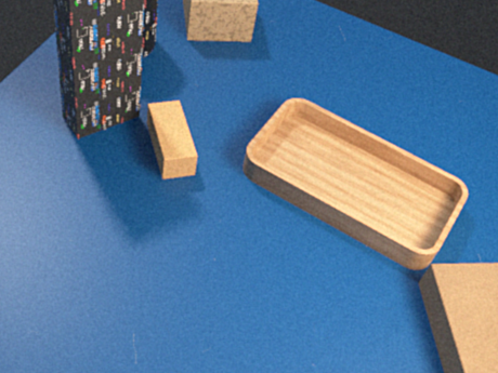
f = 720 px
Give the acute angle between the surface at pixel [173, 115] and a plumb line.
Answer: 90°
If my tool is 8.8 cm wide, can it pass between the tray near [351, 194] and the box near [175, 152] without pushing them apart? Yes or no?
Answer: no
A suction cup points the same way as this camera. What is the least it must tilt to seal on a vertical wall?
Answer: 50°
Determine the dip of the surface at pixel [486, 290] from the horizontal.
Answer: 0°
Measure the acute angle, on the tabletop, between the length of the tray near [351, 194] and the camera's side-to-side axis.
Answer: 31°
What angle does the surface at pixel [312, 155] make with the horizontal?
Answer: 0°
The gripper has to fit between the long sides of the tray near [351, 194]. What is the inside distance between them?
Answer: 10.9 cm
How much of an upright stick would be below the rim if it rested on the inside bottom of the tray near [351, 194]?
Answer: 2.4 cm
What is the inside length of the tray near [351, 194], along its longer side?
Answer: 21.6 cm
